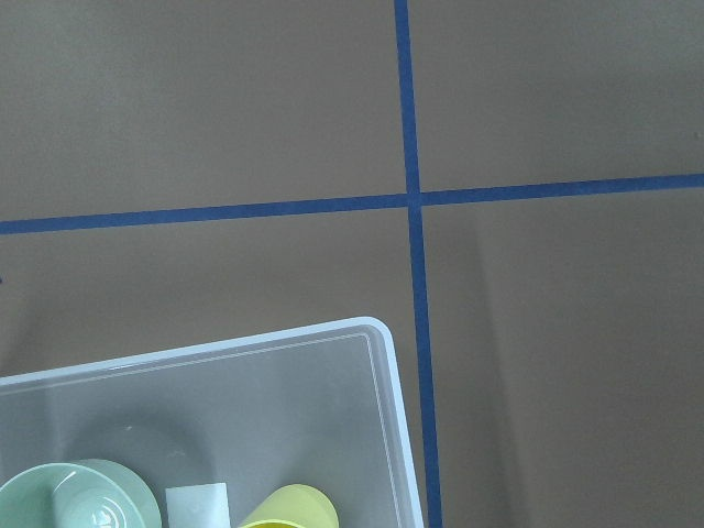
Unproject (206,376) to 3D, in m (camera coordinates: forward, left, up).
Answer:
(0.376, 0.107, -0.081)

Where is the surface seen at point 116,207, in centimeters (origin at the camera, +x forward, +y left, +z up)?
(38.7, 17.9, 4.5)

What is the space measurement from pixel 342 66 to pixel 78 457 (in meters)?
0.351

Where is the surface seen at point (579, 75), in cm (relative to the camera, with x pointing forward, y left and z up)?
(37.3, -16.6, 14.0)

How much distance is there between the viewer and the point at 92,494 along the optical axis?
37.4 centimetres

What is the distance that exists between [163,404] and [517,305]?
10.55 inches

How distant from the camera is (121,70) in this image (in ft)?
1.287

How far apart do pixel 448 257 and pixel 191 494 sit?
0.254 m

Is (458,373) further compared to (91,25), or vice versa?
(91,25)

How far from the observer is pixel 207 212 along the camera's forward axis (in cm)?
38.3

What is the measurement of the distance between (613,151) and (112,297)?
383 millimetres

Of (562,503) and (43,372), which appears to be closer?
(562,503)

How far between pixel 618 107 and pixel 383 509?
1.102ft

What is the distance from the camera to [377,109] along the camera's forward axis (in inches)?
14.97

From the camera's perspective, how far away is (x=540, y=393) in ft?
1.192

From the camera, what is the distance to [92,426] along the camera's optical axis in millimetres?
378

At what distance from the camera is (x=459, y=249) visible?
0.372 meters

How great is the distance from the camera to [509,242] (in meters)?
0.370

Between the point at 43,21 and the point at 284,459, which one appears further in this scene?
the point at 43,21

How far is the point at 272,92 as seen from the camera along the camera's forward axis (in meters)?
0.385

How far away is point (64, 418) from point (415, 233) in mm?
294
